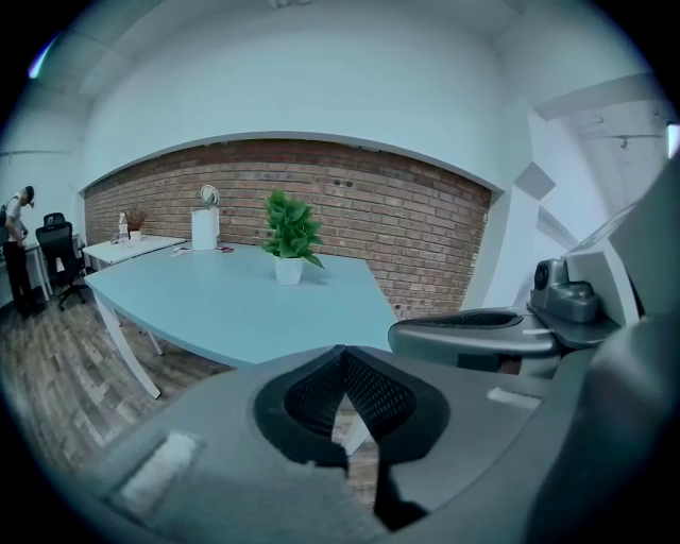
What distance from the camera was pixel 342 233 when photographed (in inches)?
36.97

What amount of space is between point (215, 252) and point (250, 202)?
14.67 inches

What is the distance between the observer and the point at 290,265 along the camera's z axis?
47.2 centimetres

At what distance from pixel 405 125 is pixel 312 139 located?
0.502m

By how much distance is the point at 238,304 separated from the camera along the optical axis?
359 mm

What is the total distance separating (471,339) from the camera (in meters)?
0.066

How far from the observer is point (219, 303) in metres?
0.344

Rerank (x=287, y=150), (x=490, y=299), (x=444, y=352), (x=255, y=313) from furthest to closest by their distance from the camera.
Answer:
(x=490, y=299) > (x=287, y=150) > (x=255, y=313) > (x=444, y=352)

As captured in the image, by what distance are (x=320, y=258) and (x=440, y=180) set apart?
0.899 metres

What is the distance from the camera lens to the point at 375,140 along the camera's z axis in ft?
2.199

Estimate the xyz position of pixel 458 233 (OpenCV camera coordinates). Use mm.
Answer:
(804, -250, 952)

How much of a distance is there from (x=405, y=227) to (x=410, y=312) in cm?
62.5

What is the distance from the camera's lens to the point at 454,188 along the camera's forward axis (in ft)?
2.824

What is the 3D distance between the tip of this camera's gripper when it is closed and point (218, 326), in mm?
319

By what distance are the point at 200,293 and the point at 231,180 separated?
832mm

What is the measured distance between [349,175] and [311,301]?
75.5 cm

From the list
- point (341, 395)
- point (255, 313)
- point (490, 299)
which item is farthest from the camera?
point (490, 299)

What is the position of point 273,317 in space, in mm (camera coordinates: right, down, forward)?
(-157, 110, 344)

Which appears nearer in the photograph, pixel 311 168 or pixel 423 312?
pixel 311 168

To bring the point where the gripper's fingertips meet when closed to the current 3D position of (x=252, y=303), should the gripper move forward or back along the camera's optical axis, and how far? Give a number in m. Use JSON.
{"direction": "forward", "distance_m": 0.268}

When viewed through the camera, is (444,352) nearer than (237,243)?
Yes

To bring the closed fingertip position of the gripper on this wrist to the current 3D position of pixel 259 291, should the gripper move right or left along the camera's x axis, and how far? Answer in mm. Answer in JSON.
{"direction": "left", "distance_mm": 248}

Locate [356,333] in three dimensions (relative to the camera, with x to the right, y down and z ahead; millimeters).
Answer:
(32, 141, 339)

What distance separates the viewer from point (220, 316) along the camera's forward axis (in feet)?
1.002

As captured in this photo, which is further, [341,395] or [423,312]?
[423,312]

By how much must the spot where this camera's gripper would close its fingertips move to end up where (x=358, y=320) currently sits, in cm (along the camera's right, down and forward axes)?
(3.3, 7.3, 27.3)

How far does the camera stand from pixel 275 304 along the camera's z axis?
0.393 meters
